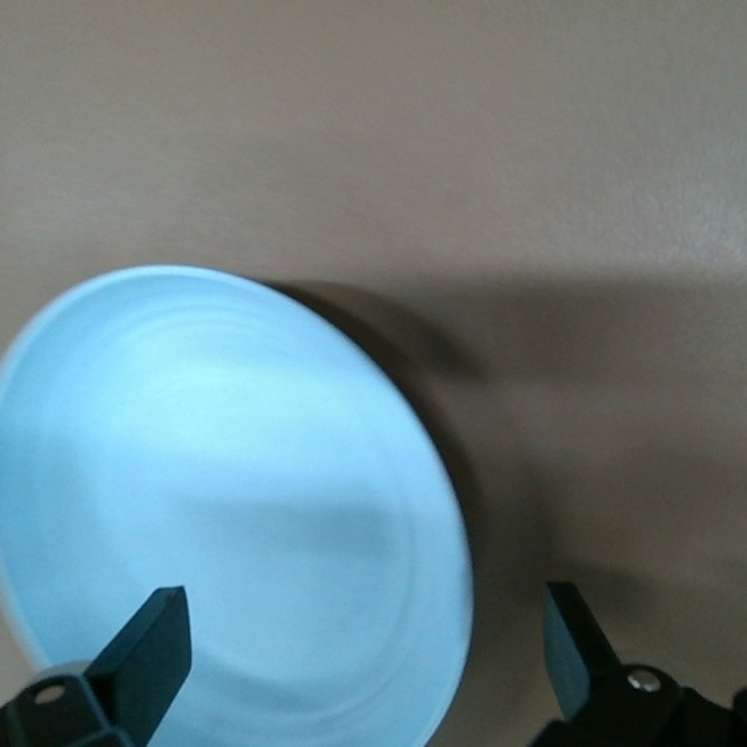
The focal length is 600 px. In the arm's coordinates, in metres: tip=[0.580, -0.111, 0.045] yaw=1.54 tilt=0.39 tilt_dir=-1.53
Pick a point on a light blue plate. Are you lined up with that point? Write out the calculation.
Light blue plate: pixel (187, 431)
Going straight down, the gripper lands at: (422, 535)
Gap right in the picture: about -0.100 m
Gap up in the picture: about 0.027 m
Picture right, in the arm's axes = (cos(yaw), sin(yaw)) = (cos(1.54), sin(1.54)) = (0.031, 1.000)
Picture up, in the arm's axes = (-sin(yaw), cos(yaw)) = (-1.000, 0.031)
Move = gap right * picture right + gap up * picture up = -0.100 * (0.031, 1.000) + 0.027 * (-1.000, 0.031) = (-0.030, -0.099) m
New position = tip + move = (0.580, -0.111) + (-0.030, -0.099) = (0.550, -0.210) m
Distance to move = sqrt((-0.030)^2 + (-0.099)^2) = 0.103 m
Lined up (within 0.02 m)? 0.103 >= 0.02, so no
